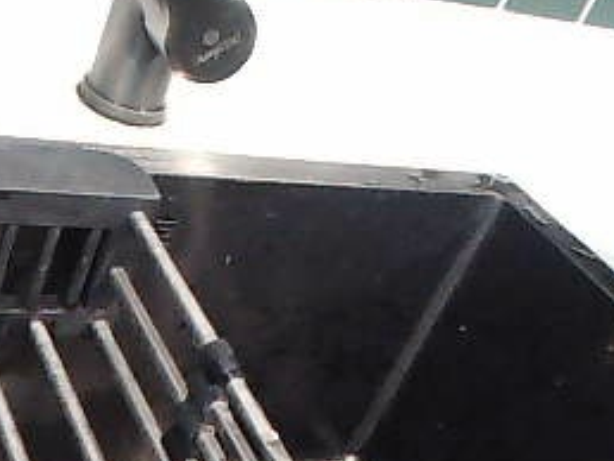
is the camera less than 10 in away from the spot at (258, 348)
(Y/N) N
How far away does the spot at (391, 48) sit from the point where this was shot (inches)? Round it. Roughly 28 in.
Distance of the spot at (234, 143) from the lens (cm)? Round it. It's about 57 cm away.
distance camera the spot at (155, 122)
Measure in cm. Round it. Looks like 54 cm.
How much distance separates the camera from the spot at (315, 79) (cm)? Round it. Somewhere near 69 cm.
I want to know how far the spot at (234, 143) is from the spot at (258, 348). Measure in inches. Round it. Close to 5 in.
